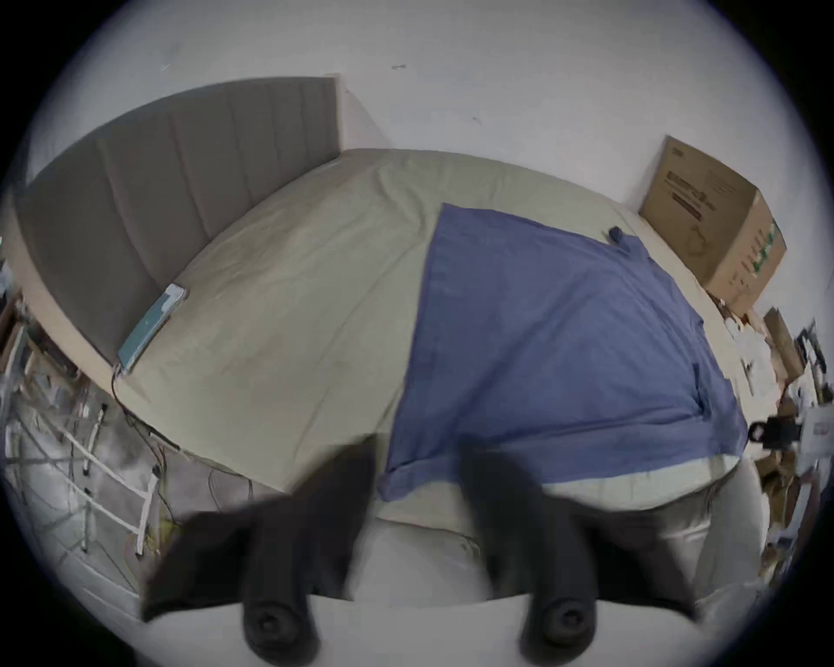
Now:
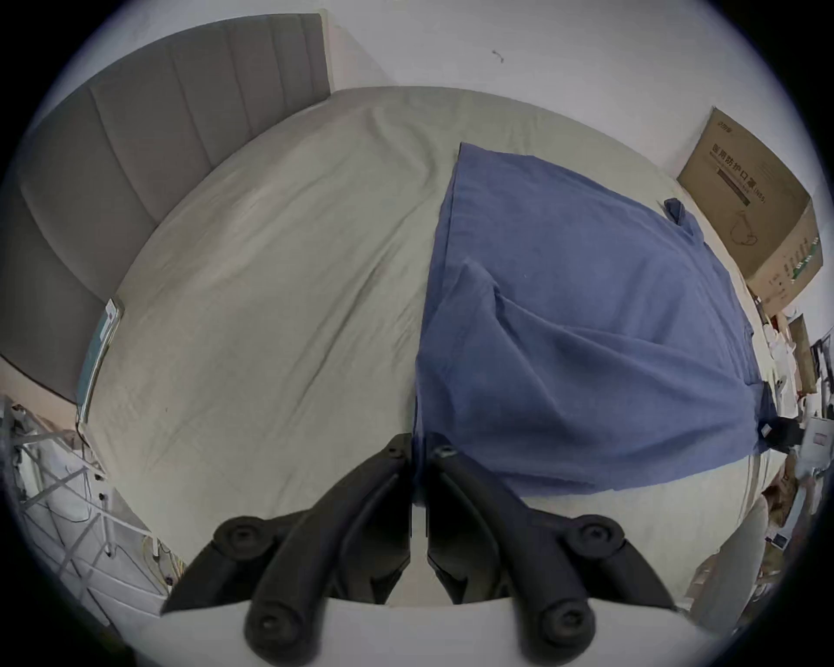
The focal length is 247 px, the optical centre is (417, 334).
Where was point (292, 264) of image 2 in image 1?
[341, 271]
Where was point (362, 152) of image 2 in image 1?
[375, 208]
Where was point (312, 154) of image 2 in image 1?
[339, 206]
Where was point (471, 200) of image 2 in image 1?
[447, 240]
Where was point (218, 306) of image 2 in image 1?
[289, 290]
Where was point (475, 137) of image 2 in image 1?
[454, 196]
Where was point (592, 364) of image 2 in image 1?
[519, 318]
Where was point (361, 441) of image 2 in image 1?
[387, 350]
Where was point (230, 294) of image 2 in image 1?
[298, 284]
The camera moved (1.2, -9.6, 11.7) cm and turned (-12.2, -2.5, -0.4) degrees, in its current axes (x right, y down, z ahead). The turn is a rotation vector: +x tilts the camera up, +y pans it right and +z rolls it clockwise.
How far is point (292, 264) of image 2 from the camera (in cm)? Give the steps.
Match in image 1: (341, 271)
Lens distortion: too large to triangulate
Estimated depth ≈ 17.9 cm
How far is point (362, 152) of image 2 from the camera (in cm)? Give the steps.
Match in image 1: (375, 208)
Lens distortion: too large to triangulate
Estimated depth ≈ 26.8 cm
